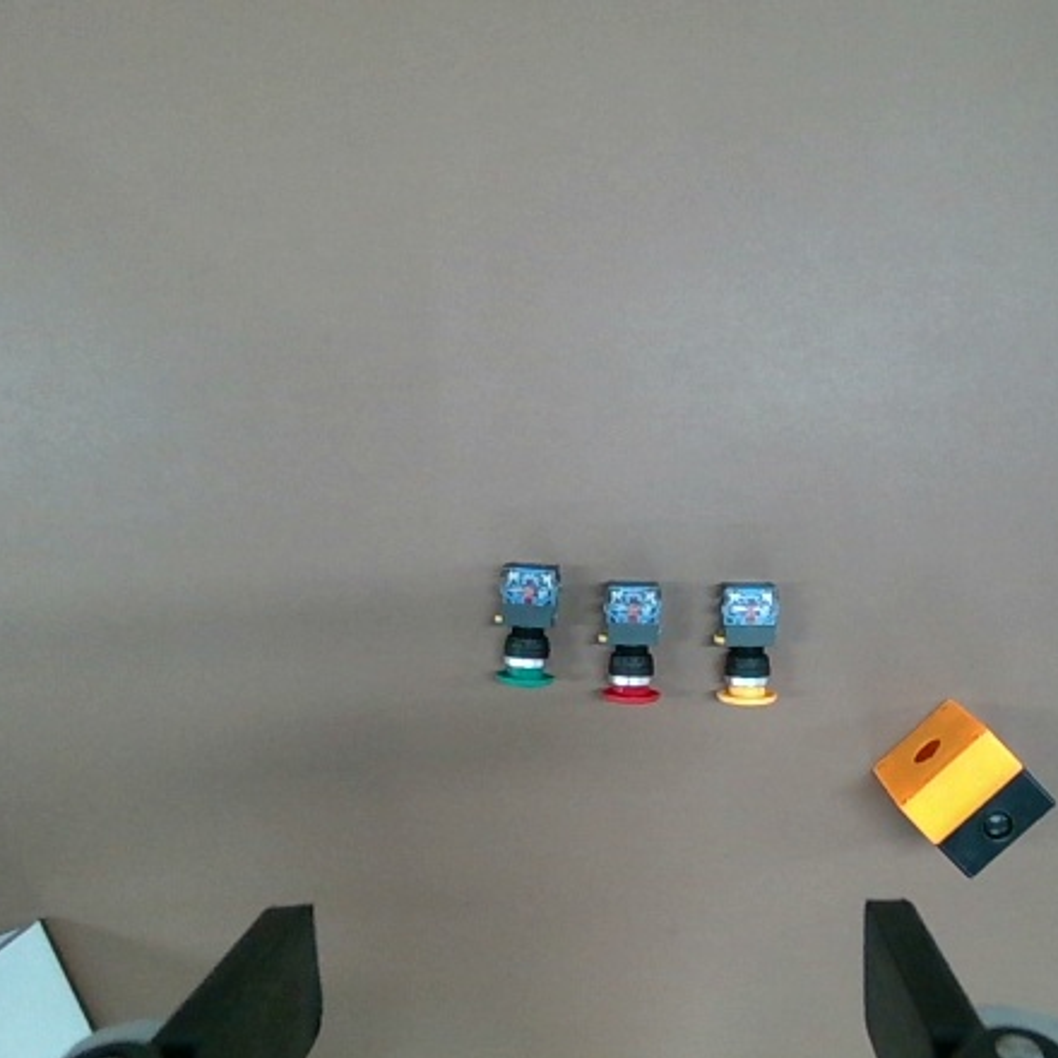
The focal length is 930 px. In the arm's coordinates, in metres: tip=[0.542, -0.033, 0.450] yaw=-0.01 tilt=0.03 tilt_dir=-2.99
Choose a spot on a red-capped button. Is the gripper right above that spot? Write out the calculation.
Red-capped button: at (628, 645)
Where the gripper would land: (646, 592)
Offset right in the picture ≈ -0.012 m
Offset up in the picture ≈ -0.034 m
Picture right, in the arm's axes = (cos(yaw), sin(yaw)) = (cos(-0.01), sin(-0.01)) = (1.000, -0.010)
Picture up, in the arm's axes = (-sin(yaw), cos(yaw)) = (0.010, 1.000)
Move = offset right * picture right + offset up * picture up = -0.012 * (1.000, -0.010) + (-0.034) * (0.010, 1.000) = (-0.012, -0.034) m
New position = tip + move = (0.542, -0.033) + (-0.012, -0.034) = (0.530, -0.067) m
Length of the move = sqrt((-0.012)^2 + (-0.034)^2) = 0.036 m
Lined up (within 0.02 m)? 0.036 >= 0.02, so no
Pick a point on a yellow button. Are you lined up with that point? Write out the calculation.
Yellow button: at (744, 645)
Where the gripper would land: (646, 592)
Offset right in the picture ≈ 0.062 m
Offset up in the picture ≈ -0.034 m
Picture right, in the arm's axes = (cos(yaw), sin(yaw)) = (cos(-0.01), sin(-0.01)) = (1.000, -0.010)
Picture up, in the arm's axes = (-sin(yaw), cos(yaw)) = (0.010, 1.000)
Move = offset right * picture right + offset up * picture up = 0.062 * (1.000, -0.010) + (-0.034) * (0.010, 1.000) = (0.062, -0.035) m
New position = tip + move = (0.542, -0.033) + (0.062, -0.035) = (0.604, -0.068) m
Length of the move = sqrt(0.062^2 + (-0.035)^2) = 0.071 m
Lined up (within 0.02 m)? 0.071 >= 0.02, so no
